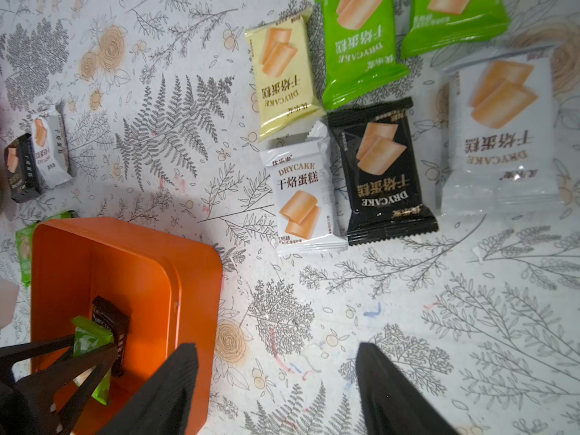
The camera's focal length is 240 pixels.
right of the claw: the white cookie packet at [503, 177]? Yep
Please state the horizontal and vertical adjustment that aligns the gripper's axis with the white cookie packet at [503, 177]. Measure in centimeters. 12.7 centimeters right, 4.5 centimeters up
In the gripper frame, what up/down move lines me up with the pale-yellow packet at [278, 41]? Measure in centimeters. 11.6 centimeters up
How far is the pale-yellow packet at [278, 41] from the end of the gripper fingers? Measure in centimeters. Roughly 19.1 centimeters
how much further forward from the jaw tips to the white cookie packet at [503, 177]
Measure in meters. Roughly 0.071 meters
